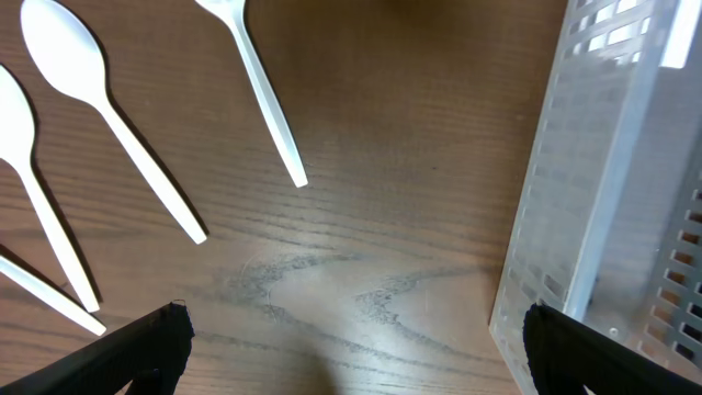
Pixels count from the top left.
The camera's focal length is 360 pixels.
- Along the approach vector, what's the offset from the TCP to the white spoon located at (271, 110)? Use centimeters.
- approx. 14.7 cm
- What horizontal-and-vertical displacement aligns the gripper with the white spoon located at (271, 110)? Use centimeters.
- left by 4.9 cm; up by 2.5 cm
